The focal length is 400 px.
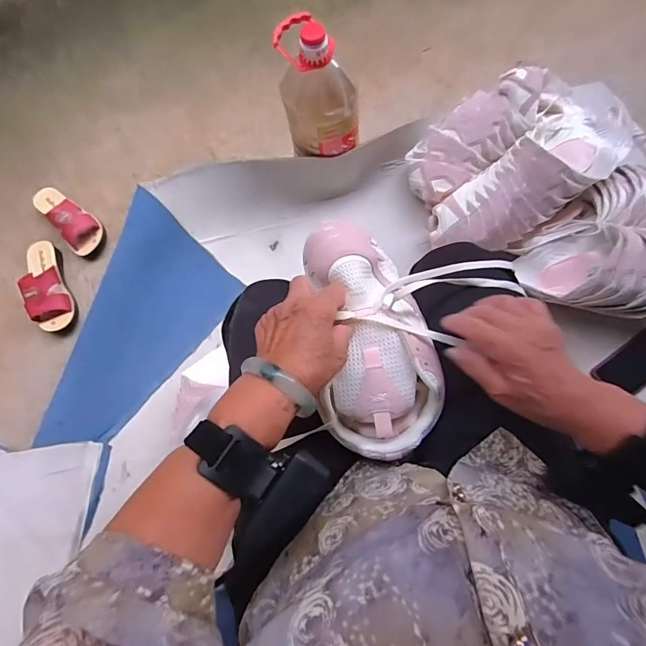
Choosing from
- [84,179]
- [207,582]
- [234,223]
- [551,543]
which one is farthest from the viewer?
[84,179]

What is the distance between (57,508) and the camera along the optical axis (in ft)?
2.632

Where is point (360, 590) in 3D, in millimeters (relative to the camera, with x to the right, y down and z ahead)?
(22, 146, 226)

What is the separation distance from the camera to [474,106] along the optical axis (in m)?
0.820

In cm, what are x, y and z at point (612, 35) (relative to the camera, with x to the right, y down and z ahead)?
(78.6, -78.0, 103.9)

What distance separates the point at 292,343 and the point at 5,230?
40.61 inches

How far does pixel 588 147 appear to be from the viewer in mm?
772

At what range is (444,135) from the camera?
0.853m

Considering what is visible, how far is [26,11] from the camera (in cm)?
124.4

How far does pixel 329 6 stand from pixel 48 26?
864mm

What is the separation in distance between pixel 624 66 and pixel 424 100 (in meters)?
0.537

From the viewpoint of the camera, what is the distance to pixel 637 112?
1.035m

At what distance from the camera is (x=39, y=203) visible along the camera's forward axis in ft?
3.184

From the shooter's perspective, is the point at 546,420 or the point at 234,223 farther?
the point at 234,223

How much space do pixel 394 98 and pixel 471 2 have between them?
0.356 meters

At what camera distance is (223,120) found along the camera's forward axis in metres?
1.059

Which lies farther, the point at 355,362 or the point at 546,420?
the point at 355,362

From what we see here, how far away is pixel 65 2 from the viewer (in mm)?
1268

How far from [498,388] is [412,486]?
0.109 meters

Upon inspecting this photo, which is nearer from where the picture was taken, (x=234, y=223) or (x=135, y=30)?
(x=234, y=223)

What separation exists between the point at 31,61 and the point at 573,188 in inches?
57.95

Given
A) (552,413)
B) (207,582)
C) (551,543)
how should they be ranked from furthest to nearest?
(552,413) → (207,582) → (551,543)

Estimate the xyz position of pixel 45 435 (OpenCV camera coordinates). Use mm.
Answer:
(-537, 216, 817)
